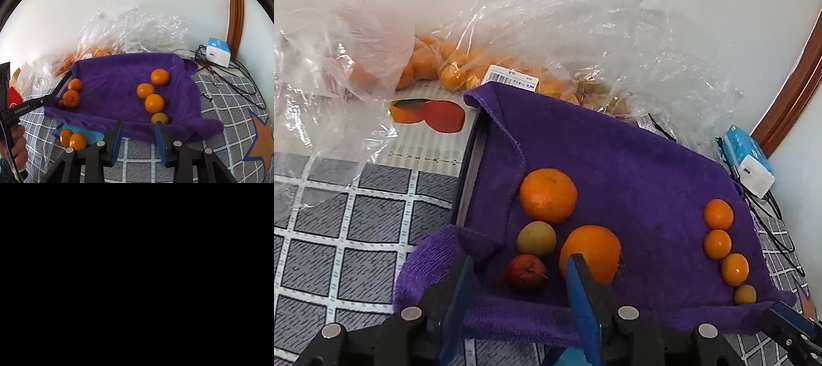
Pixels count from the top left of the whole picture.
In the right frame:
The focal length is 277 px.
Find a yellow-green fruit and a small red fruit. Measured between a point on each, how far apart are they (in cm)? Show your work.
Yellow-green fruit: at (536, 238), depth ≈ 17.2 cm
Small red fruit: at (526, 272), depth ≈ 15.5 cm
Offset across the image ≈ 1.9 cm
Depth offset = 17.2 − 15.5 = 1.7 cm
Straight-line distance = √(offset across the image² + depth offset²) = √(1.9² + 1.7²) = 2.5 cm
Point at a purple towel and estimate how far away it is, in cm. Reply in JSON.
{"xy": [623, 165], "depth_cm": 28.1}
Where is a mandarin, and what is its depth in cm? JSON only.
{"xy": [547, 194], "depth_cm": 18.6}
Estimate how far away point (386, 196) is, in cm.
17.6
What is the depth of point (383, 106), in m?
0.165
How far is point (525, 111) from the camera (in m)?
0.253
